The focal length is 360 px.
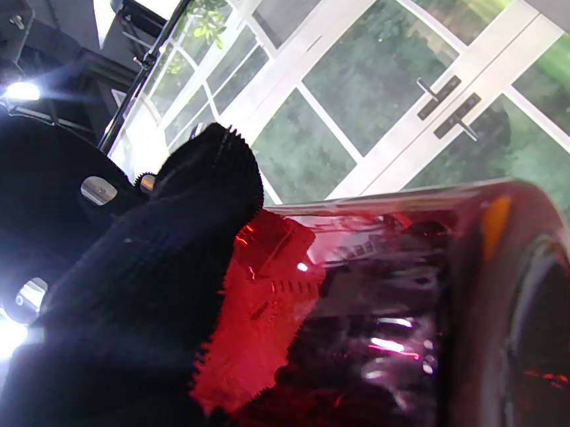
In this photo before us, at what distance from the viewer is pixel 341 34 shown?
649mm

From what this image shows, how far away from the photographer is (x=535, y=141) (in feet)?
1.39

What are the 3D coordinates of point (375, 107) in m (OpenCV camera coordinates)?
(0.146, -0.169, 0.578)

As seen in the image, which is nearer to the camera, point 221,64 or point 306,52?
point 306,52

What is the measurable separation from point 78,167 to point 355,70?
1.743ft

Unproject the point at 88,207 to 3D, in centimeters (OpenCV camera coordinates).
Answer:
(-8.8, -0.2, 17.8)

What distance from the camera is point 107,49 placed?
424.1 centimetres

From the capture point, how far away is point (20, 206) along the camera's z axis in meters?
0.16

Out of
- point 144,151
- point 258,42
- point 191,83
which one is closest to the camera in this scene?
point 258,42

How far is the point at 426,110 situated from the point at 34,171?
0.49 meters

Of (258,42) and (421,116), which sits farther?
(258,42)

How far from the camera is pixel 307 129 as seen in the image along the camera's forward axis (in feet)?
2.19

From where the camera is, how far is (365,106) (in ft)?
1.94

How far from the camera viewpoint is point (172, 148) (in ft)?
3.19

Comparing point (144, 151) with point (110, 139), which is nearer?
point (144, 151)

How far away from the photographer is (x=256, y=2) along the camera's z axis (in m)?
0.83

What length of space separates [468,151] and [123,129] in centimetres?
102.7

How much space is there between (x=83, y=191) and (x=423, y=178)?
0.45 m

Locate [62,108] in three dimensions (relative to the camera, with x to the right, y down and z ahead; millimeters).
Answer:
(-2076, -981, 3774)

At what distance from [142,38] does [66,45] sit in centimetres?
79.2

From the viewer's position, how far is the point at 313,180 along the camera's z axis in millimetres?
648

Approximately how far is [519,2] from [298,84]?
373mm

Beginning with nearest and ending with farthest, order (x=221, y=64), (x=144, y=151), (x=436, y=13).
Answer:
(x=436, y=13) → (x=221, y=64) → (x=144, y=151)
